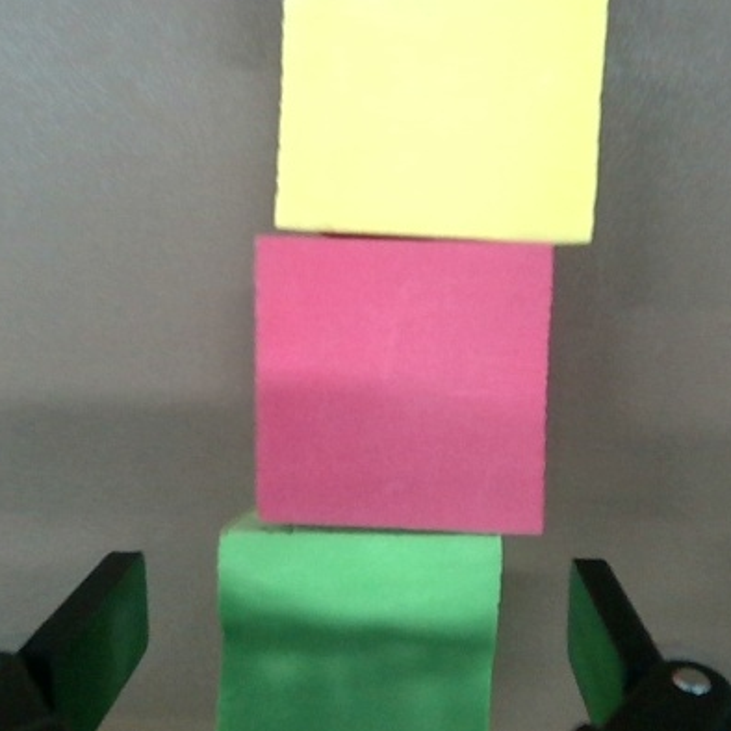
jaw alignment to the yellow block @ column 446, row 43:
right: 0.7 in; up: 4.5 in
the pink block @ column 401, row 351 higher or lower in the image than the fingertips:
higher
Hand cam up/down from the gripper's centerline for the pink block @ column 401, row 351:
up
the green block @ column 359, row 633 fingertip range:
0.9 in
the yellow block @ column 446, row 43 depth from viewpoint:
5.0 in
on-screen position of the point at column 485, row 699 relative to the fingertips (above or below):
below
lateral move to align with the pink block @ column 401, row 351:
right: 0.4 in
